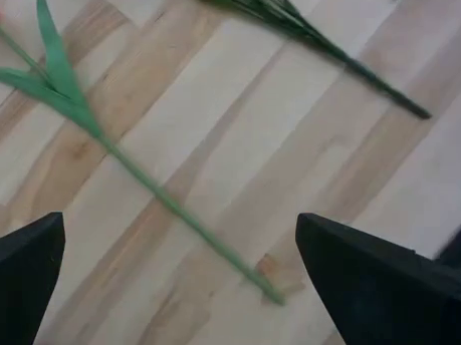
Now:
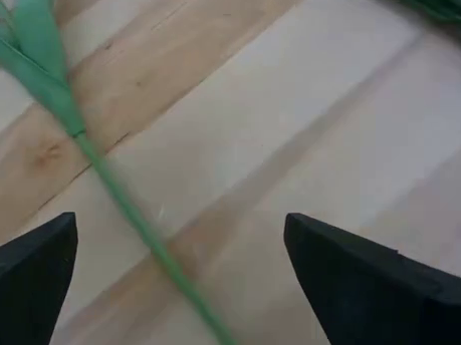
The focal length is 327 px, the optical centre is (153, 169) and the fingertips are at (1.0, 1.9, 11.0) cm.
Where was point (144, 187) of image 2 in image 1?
[143, 158]
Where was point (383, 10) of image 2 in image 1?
[262, 32]
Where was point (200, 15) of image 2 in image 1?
[157, 49]
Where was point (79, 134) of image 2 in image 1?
[99, 135]
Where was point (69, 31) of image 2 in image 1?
[79, 71]
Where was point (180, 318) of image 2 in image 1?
[176, 230]
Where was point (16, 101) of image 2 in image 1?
[54, 120]
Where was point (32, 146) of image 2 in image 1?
[70, 146]
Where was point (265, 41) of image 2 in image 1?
[198, 60]
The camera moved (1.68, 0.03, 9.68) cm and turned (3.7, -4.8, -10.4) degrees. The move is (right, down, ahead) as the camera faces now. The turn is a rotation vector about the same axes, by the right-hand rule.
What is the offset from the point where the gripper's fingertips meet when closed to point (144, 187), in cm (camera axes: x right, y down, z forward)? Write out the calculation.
Same point in image 1: (143, 158)
Lens distortion: small
Without the rotation = (143, 158) rotated by (-3.7, 4.8, 10.4) degrees = (171, 180)
Parallax in x = 171 - 144 = 27 px
Pixels from centre = 171 - 153 = 18 px
Depth = (focal length · move right - pixels from centre · move ahead) / parallax = (327 · 1.68 - 18 · 9.68) / 27 = (549.36 - 174.24) / 27 = 375.12 / 27 = 13.9 cm
Right of the camera = (x - centre x) · depth / focal length = (144 - 153) · 13.9 / 327 = -0.4 cm
Down from the camera = (y - centre y) · depth / focal length = (187 - 169) · 13.9 / 327 = 0.8 cm
From the fingertips = (right, down, depth) - fingertips = (-0.4, 0.8, 13.9) - (1.0, 1.9, 11.0) = (-1.4, -1.1, 2.9) cm
Is that point where the fingertips would close? no
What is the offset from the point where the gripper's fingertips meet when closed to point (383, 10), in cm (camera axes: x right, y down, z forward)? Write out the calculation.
Same point in image 1: (262, 32)
Lens distortion: small
Without the rotation = (262, 32) rotated by (-3.7, 4.8, 10.4) degrees = (312, 76)
Parallax in x = 312 - 383 = -71 px
Pixels from centre = 312 - 153 = 159 px
Depth = (focal length · move right - pixels from centre · move ahead) / parallax = (327 · 1.68 - 159 · 9.68) / (-71) = (549.36 - 1539.12) / (-71) = -989.76 / (-71) = 13.9 cm
Right of the camera ≈ 9.9 cm
Down from the camera ≈ -6.9 cm
From the fingertips = (right, down, depth) - fingertips = (9.9, -6.9, 13.9) - (1.0, 1.9, 11.0) = (8.9, -8.8, 2.9) cm
Is that point where the fingertips would close? no
